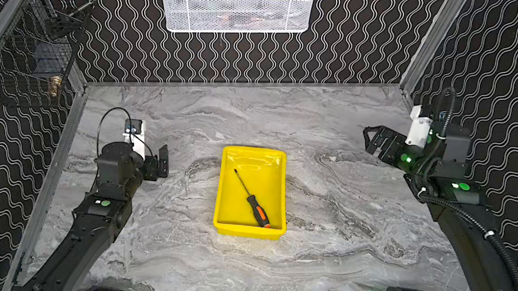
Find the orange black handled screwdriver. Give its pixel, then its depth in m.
(260, 214), 0.894 m
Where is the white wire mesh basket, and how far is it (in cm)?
(236, 3), 61.7 cm
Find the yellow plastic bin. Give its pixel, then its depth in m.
(263, 172), 1.007 m
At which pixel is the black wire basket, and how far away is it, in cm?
(32, 62), 93.8 cm
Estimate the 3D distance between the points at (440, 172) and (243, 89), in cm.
73.3
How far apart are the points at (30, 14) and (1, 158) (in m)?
0.421
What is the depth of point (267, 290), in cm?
80.8
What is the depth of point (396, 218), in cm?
91.6
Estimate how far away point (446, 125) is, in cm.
57.4
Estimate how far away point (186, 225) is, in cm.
90.8
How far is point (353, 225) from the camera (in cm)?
90.8
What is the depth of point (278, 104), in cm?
118.0
